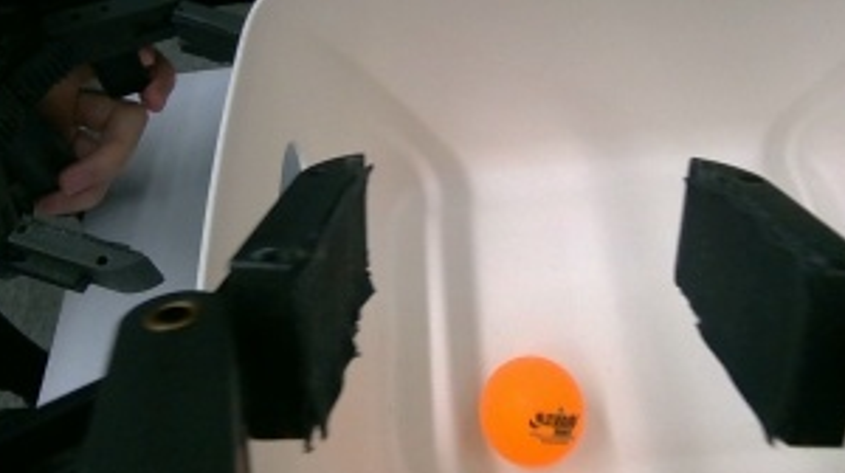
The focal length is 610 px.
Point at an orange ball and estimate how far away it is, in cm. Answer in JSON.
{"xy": [533, 409], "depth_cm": 23.7}
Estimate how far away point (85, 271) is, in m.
0.189
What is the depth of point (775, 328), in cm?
7.6
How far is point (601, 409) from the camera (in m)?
0.260
